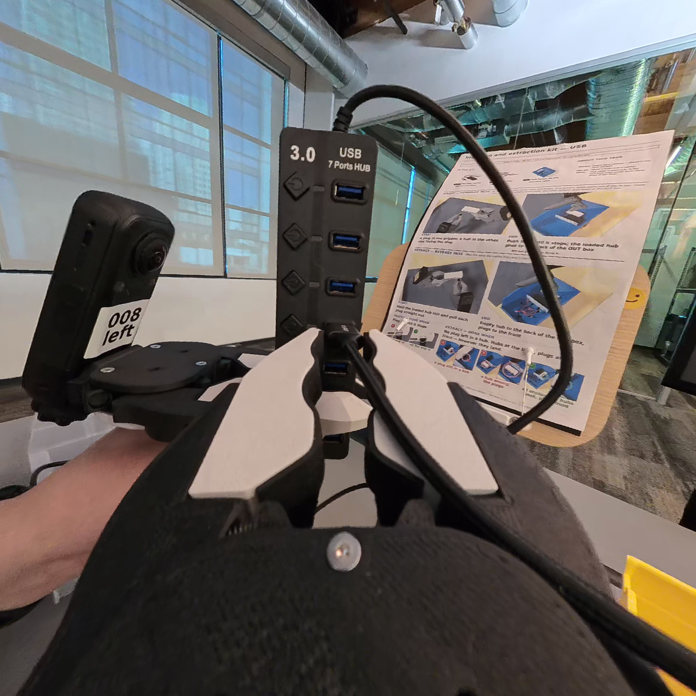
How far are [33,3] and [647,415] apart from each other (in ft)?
17.179

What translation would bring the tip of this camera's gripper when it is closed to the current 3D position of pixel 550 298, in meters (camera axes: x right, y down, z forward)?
(0.108, -0.020, 0.010)

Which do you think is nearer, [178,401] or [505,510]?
[505,510]

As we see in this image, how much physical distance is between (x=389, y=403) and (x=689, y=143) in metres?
5.056

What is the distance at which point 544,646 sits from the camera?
0.040m

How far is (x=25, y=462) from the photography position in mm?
388

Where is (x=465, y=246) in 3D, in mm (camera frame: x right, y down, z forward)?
(176, -152, 438)

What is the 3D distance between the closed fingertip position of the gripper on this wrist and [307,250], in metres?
0.045

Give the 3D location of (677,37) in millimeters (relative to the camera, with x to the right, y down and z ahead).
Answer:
(1872, -1767, 1660)

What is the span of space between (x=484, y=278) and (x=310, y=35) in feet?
10.027

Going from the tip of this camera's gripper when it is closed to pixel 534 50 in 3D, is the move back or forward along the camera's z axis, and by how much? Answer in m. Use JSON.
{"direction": "forward", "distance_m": 1.900}

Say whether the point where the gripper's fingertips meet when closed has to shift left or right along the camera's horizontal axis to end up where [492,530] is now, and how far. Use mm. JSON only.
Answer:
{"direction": "right", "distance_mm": 29}

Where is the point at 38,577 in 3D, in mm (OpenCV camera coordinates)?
(-151, 112, 143)

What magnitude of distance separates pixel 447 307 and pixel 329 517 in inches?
12.77

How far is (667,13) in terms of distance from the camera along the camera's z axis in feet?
5.470

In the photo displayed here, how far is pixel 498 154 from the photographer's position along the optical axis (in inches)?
19.98

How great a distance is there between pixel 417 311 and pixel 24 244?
8.969ft

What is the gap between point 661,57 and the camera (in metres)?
2.405

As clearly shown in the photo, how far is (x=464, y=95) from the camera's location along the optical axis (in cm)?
235.8

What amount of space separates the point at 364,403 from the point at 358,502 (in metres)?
0.280

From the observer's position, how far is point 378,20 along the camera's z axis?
266.8cm

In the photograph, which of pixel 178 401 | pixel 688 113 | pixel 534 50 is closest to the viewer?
pixel 178 401

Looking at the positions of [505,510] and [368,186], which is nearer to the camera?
[505,510]

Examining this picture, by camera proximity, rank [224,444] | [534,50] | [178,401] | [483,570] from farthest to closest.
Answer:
[534,50]
[178,401]
[224,444]
[483,570]

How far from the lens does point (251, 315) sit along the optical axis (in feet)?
10.868

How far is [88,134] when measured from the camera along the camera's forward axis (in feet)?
6.662

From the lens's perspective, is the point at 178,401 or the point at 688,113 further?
the point at 688,113
